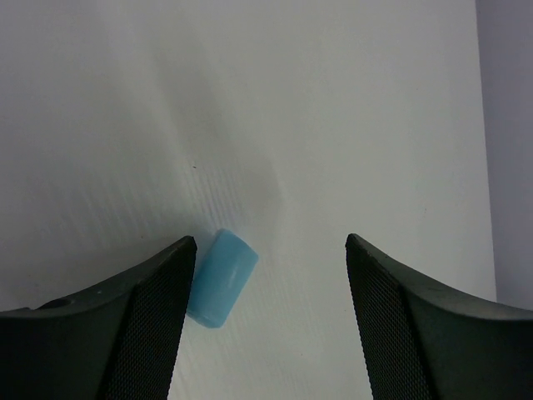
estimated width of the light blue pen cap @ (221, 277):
2.3 cm.
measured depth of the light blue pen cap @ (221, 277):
14.3 cm.
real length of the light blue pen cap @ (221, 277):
4.0 cm.
